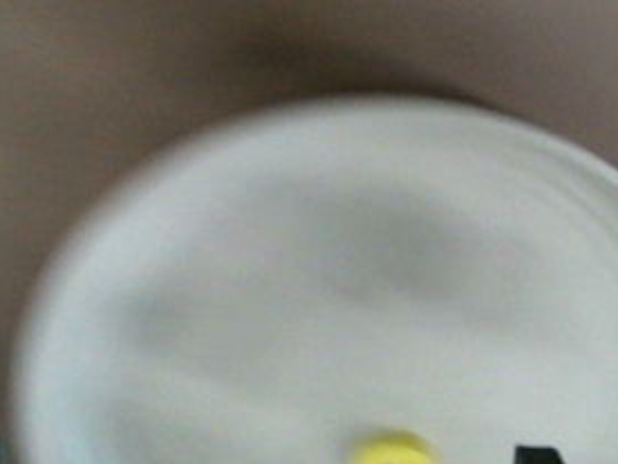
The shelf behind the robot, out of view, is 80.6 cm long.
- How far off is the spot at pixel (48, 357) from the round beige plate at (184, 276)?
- 4.2 centimetres
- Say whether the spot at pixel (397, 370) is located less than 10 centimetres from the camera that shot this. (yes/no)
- No
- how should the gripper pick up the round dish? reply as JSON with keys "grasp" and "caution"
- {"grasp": "pinch the rim from the side", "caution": "keep it level so nothing on it slides off"}
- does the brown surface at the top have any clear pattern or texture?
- No clear pattern shows; it looks like plain brown with soft, blurry shading.
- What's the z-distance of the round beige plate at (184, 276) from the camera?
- 24.6 centimetres
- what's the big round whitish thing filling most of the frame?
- a plate, or a similar shallow dish
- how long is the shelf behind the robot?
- The shelf behind the robot is 80.6 cm long.
